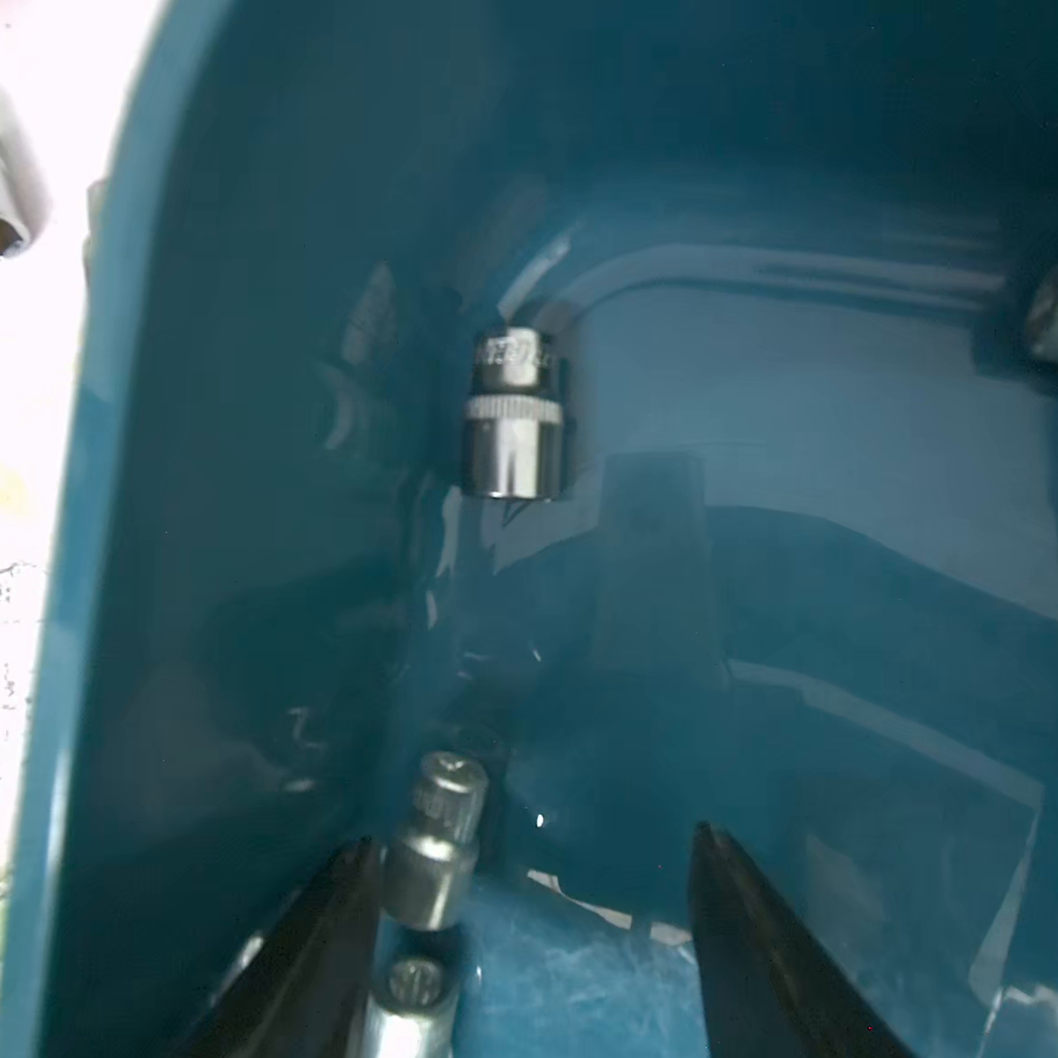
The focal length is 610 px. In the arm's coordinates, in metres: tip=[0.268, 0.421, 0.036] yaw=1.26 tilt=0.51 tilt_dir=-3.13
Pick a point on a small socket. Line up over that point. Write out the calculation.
Small socket: at (439, 856)
Spot straight below the gripper: (547, 822)
Error right in the image ≈ -0.016 m
Error up in the image ≈ -0.001 m
Image right, in the arm's axes = (cos(yaw), sin(yaw)) = (cos(1.26), sin(1.26)) = (0.306, 0.952)
Image up, in the arm's axes = (-sin(yaw), cos(yaw)) = (-0.952, 0.306)
Move = error right · image right + error up · image up = -0.016 · (0.306, 0.952) + (-0.001) · (-0.952, 0.306) = (-0.004, -0.016) m
Target = tip + move = (0.268, 0.421) + (-0.004, -0.016) = (0.264, 0.405) m
Distance to move = √((-0.004)² + (-0.016)²) = 0.016 m
Lined up to begin with (within 0.02 m)? 0.016 < 0.02, so yes
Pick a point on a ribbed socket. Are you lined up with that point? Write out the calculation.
Ribbed socket: at (514, 416)
Spot straight below the gripper: (547, 822)
Error right in the image ≈ -0.003 m
Error up in the image ≈ 0.067 m
Image right, in the arm's axes = (cos(yaw), sin(yaw)) = (cos(1.26), sin(1.26)) = (0.306, 0.952)
Image up, in the arm's axes = (-sin(yaw), cos(yaw)) = (-0.952, 0.306)
Move = error right · image right + error up · image up = -0.003 · (0.306, 0.952) + 0.067 · (-0.952, 0.306) = (-0.065, 0.018) m
Target = tip + move = (0.268, 0.421) + (-0.065, 0.018) = (0.203, 0.439) m
Distance to move = √((-0.065)² + 0.018²) = 0.067 m
Lined up (within 0.02 m)? 0.067 ≥ 0.02, so no
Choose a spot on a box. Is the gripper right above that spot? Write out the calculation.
Box: at (234, 469)
Spot straight below the gripper: (547, 822)
Error right in the image ≈ -0.029 m
Error up in the image ≈ 0.057 m
Image right, in the arm's axes = (cos(yaw), sin(yaw)) = (cos(1.26), sin(1.26)) = (0.306, 0.952)
Image up, in the arm's axes = (-sin(yaw), cos(yaw)) = (-0.952, 0.306)
Move = error right · image right + error up · image up = -0.029 · (0.306, 0.952) + 0.057 · (-0.952, 0.306) = (-0.063, -0.010) m
Target = tip + move = (0.268, 0.421) + (-0.063, -0.010) = (0.205, 0.411) m
Distance to move = √((-0.063)² + (-0.010)²) = 0.064 m
Lined up (within 0.02 m)? 0.064 ≥ 0.02, so no
